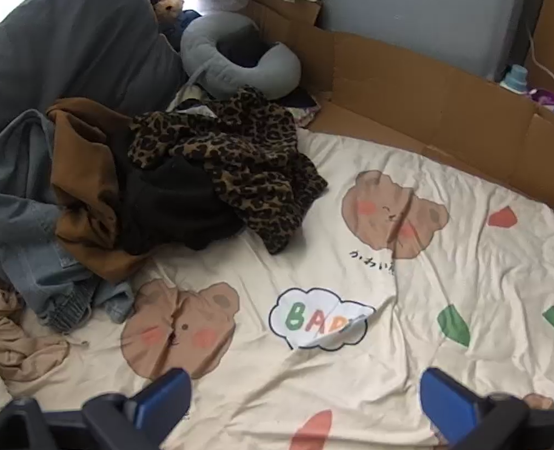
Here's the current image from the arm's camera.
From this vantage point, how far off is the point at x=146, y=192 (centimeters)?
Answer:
56.8 cm
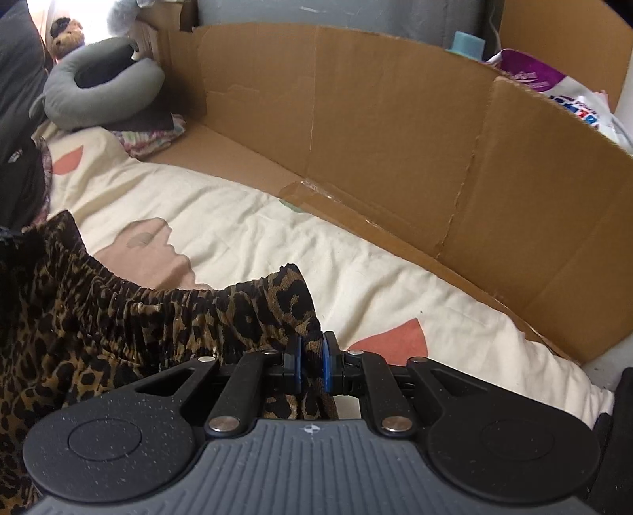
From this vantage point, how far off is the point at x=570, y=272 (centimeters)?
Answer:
18.4 cm
